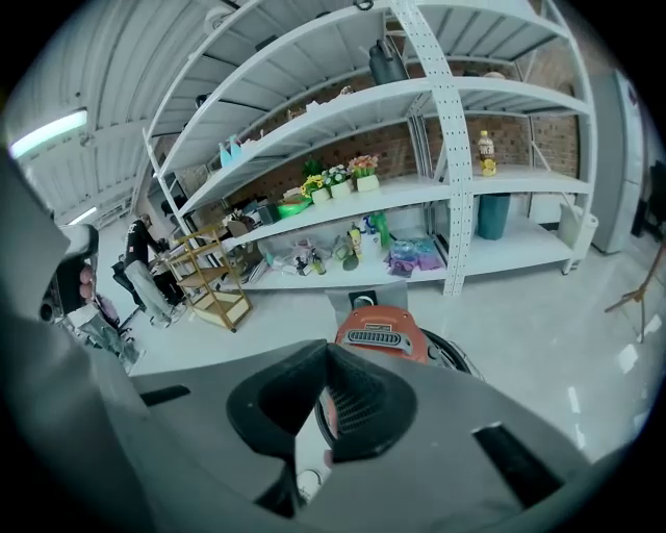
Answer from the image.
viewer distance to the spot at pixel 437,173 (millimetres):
634
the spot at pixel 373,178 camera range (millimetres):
798
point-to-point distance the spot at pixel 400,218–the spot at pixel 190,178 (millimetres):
2621
